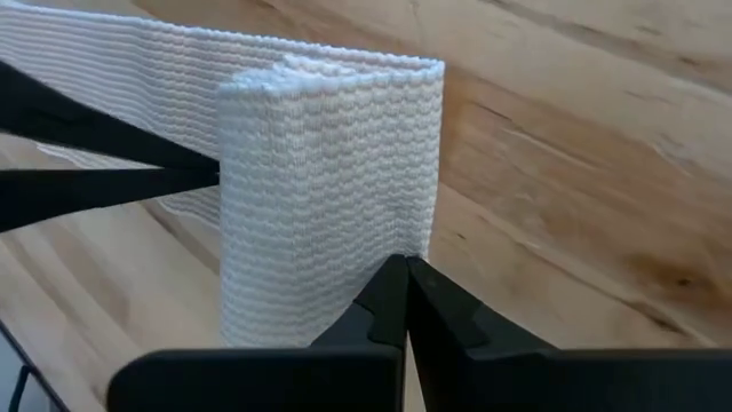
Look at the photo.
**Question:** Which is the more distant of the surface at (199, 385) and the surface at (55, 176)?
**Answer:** The surface at (55, 176).

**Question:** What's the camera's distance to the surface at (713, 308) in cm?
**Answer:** 7.8 centimetres.

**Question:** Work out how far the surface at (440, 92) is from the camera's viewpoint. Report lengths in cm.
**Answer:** 9.6 centimetres.

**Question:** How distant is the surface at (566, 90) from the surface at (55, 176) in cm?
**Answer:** 13.0 centimetres.

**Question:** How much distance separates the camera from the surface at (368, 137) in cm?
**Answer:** 10.0 centimetres.

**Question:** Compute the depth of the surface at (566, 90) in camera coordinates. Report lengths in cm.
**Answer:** 8.3 centimetres.

